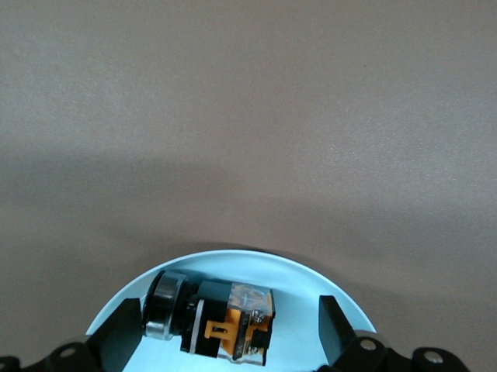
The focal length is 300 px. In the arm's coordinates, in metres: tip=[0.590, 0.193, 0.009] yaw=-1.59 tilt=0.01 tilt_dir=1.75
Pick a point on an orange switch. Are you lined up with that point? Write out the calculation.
Orange switch: at (227, 327)
Spot straight below the gripper: (232, 302)
Error right in the picture ~ -0.001 m
Error up in the picture ~ -0.006 m
Picture right, in the arm's axes = (cos(yaw), sin(yaw)) = (cos(-1.59), sin(-1.59)) = (-0.019, -1.000)
Picture up, in the arm's axes = (-sin(yaw), cos(yaw)) = (1.000, -0.019)
Move = error right * picture right + error up * picture up = -0.001 * (-0.019, -1.000) + (-0.006) * (1.000, -0.019) = (-0.006, 0.001) m
Target = tip + move = (0.590, 0.193) + (-0.006, 0.001) = (0.584, 0.194) m
Distance to move = sqrt((-0.006)**2 + 0.001**2) = 0.006 m
Lined up (within 0.02 m)? 0.006 < 0.02, so yes
